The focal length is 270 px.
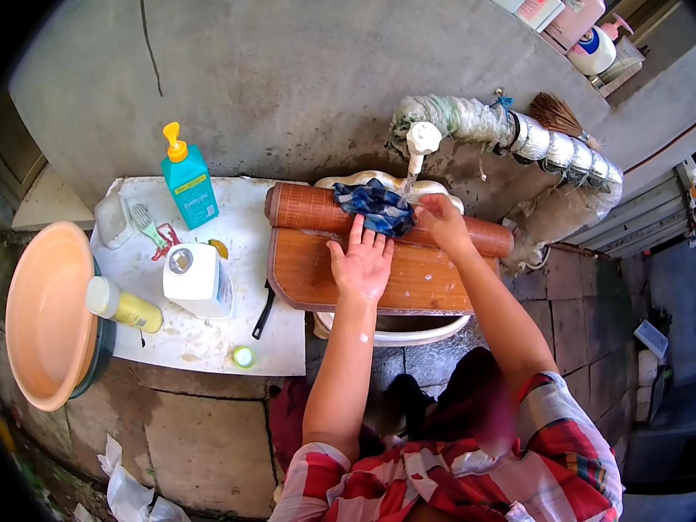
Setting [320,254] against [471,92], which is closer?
[471,92]

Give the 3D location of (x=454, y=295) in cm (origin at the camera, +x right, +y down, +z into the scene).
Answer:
(24.9, 8.0, 58.7)

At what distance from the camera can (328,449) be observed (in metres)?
0.28

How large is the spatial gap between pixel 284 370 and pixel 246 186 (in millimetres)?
431

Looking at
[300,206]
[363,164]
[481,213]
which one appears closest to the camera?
[300,206]

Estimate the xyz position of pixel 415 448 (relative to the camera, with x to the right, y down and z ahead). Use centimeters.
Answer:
(8.6, 25.6, 29.0)

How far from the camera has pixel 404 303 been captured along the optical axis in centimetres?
55.1

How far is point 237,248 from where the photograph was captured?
547mm

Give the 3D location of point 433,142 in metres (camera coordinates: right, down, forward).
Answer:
(0.105, -0.150, 0.301)

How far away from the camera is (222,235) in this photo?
1.799 feet

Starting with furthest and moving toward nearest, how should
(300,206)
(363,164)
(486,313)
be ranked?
(363,164) → (300,206) → (486,313)

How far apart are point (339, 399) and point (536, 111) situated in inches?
23.35

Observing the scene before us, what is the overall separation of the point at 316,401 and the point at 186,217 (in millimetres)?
419

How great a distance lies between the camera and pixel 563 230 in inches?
24.18

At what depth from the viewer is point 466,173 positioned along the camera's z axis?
0.61 m

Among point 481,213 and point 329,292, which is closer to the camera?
point 329,292

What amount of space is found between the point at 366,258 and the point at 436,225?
0.13 meters

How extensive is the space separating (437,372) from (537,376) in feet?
2.46

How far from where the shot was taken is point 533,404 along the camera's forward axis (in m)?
0.24

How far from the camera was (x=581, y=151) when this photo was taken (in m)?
0.36

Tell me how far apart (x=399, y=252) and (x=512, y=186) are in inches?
16.03

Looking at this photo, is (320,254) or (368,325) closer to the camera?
(368,325)

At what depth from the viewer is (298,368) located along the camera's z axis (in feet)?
1.62
